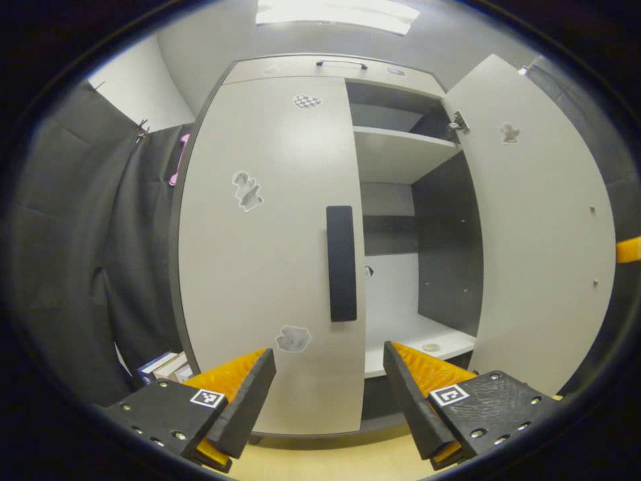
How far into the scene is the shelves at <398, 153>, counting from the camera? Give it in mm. approx. 404mm
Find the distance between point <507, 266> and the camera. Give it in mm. approx. 237mm
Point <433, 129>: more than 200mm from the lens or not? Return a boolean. true
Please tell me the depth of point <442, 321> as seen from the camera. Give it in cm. approx. 45cm
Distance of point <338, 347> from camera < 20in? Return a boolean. true
